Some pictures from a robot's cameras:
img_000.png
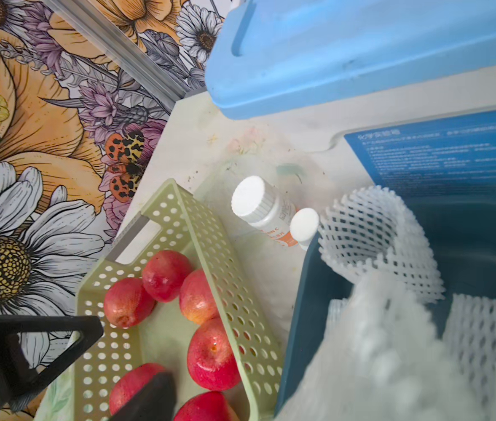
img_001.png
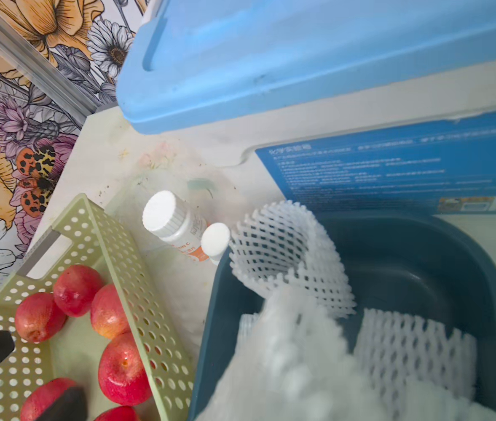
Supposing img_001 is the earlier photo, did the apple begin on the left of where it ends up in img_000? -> yes
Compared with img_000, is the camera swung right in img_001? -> yes
